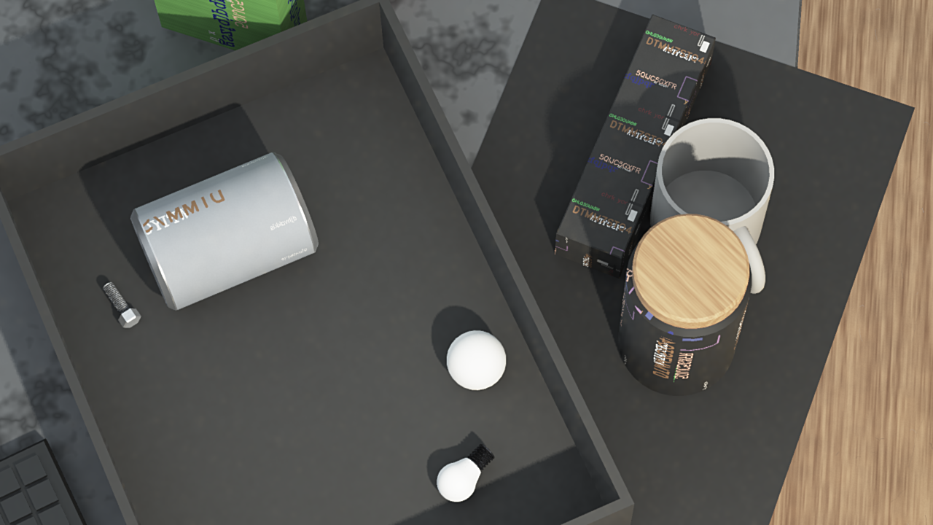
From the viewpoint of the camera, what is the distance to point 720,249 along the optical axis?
1.615 meters

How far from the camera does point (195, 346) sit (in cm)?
174.9

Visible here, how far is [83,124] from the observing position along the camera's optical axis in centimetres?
173.4

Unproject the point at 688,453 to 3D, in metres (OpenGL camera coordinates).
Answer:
(0.149, -0.128, -1.721)

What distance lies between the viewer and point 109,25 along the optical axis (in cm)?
184.0

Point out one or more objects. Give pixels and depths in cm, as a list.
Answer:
- bulb (463, 475): 168.9 cm
- bolt (122, 307): 174.9 cm

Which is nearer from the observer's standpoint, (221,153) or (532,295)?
(532,295)

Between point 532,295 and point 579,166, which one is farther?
point 579,166

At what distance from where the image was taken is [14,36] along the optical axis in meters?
1.838

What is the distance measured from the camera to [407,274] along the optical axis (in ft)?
5.794

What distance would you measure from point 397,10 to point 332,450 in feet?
1.089

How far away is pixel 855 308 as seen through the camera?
8.030ft

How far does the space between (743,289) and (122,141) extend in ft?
1.507

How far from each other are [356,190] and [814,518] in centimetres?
76.5

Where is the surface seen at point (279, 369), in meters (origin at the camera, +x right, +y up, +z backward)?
(-0.127, -0.073, -1.743)

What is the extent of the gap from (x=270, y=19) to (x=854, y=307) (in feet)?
2.886

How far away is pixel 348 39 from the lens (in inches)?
70.51
